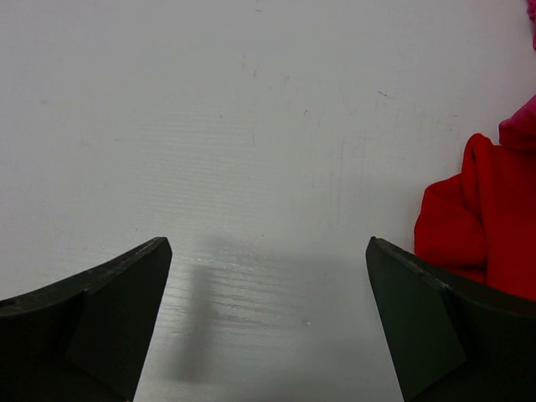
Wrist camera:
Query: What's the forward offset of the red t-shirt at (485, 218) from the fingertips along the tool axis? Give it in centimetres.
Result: 1.6
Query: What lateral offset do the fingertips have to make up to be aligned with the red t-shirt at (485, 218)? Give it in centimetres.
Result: 10.7 to the right
